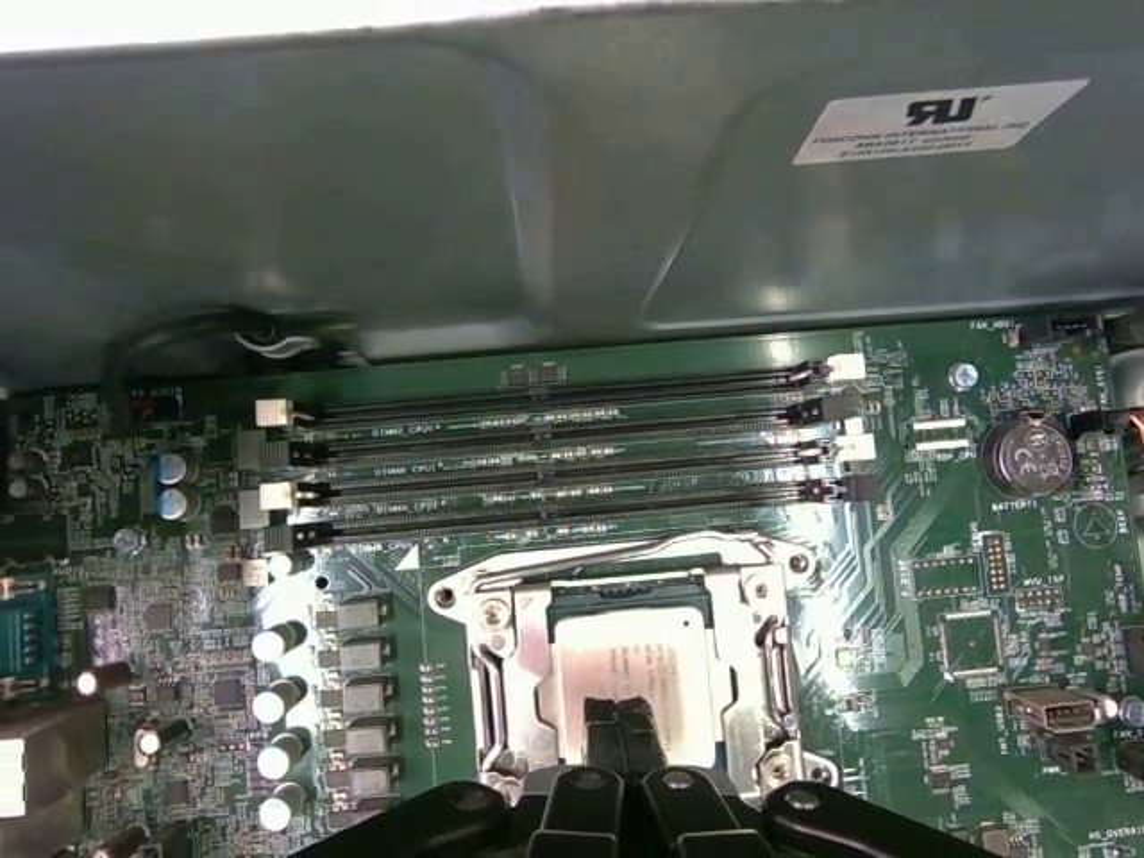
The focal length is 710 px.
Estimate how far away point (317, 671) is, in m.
0.183
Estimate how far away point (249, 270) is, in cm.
12.9
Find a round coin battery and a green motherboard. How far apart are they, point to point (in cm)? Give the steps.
Round coin battery: pixel (1023, 458), depth ≈ 18.8 cm
Green motherboard: pixel (1001, 626), depth ≈ 19.0 cm
Offset in the image plane ≈ 4.6 cm
Depth offset = 19.0 - 18.8 = 0.2 cm
Total distance = √(offset in the image plane² + depth offset²) = √(4.6² + 0.2²) = 4.6 cm
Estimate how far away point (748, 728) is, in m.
0.179
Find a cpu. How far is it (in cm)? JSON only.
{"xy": [626, 676], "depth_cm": 17.9}
